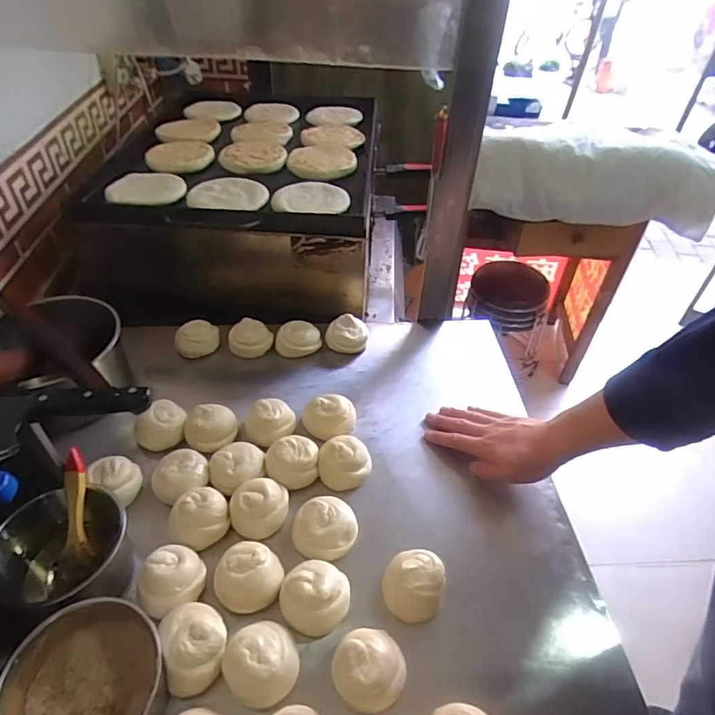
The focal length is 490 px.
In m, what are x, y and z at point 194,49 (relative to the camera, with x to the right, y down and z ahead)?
(-0.418, -0.789, 1.239)

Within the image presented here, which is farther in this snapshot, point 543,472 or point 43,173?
point 43,173

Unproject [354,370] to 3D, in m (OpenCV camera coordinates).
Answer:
(-0.006, 0.022, 0.812)

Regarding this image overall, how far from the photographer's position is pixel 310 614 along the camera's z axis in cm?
49.6

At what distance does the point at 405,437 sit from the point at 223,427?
0.849ft

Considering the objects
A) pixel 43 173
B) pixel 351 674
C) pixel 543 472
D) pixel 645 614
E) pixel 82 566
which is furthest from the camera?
pixel 645 614

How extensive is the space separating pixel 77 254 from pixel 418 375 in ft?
2.030

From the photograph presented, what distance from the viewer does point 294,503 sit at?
2.069 ft

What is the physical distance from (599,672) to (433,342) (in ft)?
1.740

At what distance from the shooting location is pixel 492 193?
4.633 feet

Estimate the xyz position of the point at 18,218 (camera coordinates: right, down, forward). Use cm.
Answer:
(-54.7, -22.4, 77.6)

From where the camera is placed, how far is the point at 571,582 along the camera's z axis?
22.48 inches

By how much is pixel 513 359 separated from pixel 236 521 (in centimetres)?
174.5

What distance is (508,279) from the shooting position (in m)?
1.967

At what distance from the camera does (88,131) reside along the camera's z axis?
3.279 ft

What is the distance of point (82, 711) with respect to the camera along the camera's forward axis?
1.448 feet

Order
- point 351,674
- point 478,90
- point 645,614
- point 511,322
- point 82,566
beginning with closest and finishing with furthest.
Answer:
point 351,674
point 82,566
point 478,90
point 645,614
point 511,322

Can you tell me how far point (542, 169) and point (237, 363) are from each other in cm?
104.3

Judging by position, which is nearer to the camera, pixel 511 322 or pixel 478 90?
pixel 478 90

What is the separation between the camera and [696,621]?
4.306 ft

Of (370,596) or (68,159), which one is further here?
(68,159)

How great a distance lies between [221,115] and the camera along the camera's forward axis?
1.141 metres

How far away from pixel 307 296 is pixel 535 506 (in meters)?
0.506
